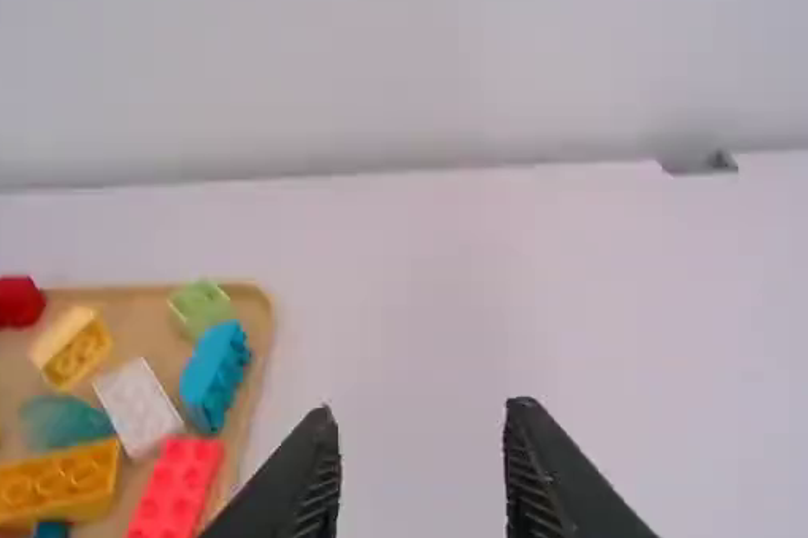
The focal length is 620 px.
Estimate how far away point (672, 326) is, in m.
0.41
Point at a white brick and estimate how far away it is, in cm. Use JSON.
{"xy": [140, 407], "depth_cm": 35.7}
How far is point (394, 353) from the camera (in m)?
0.40
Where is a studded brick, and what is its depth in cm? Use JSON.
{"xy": [51, 484], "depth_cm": 31.0}
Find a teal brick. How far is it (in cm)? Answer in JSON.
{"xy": [215, 373], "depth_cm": 35.2}
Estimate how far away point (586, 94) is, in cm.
56.6
